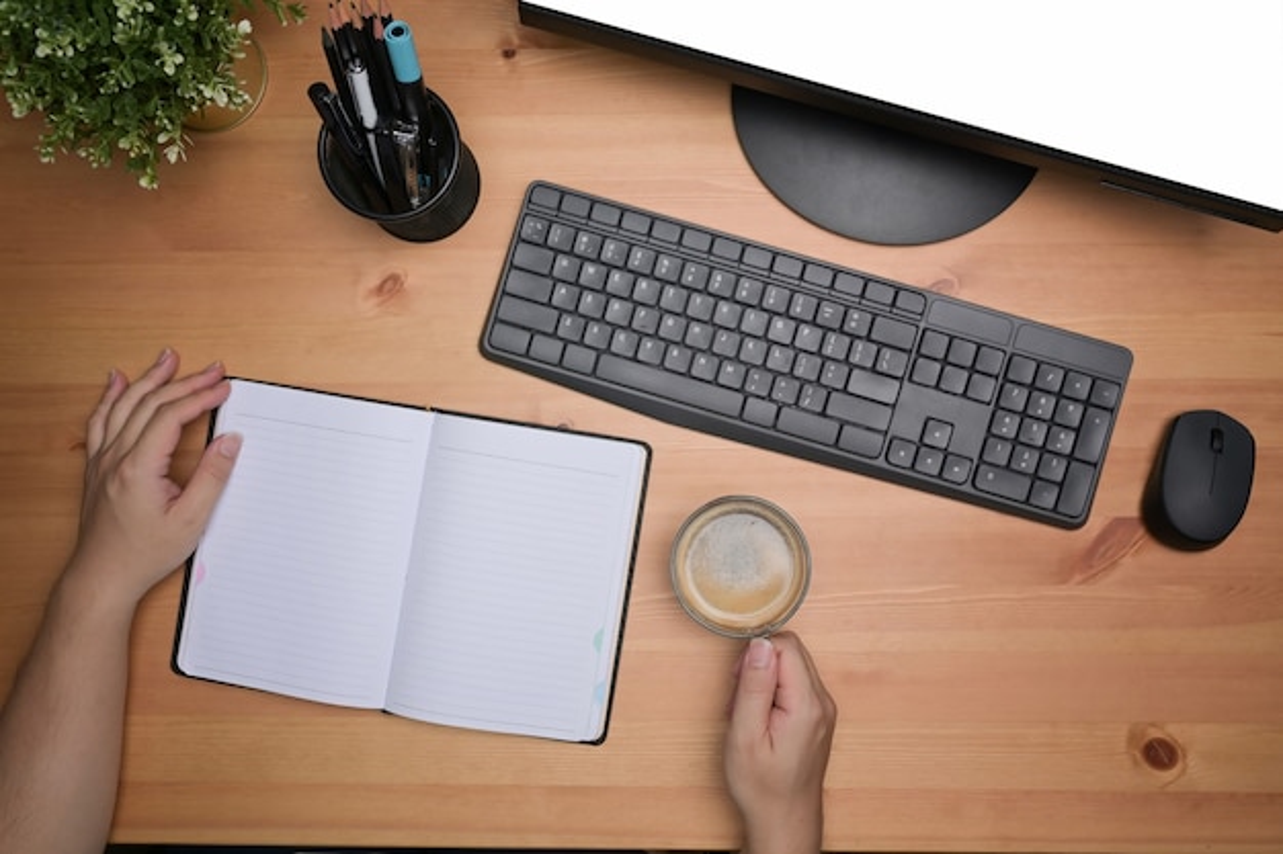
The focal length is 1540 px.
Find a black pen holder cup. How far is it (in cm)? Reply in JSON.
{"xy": [429, 211], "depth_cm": 100.4}
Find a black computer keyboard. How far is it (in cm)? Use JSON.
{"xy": [808, 355], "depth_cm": 102.3}
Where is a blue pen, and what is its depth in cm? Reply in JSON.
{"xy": [410, 89], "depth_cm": 95.0}
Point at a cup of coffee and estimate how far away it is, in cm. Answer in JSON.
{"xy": [740, 566], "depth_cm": 102.5}
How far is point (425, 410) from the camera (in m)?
1.042
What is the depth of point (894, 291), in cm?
102.6
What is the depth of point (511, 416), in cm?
104.5
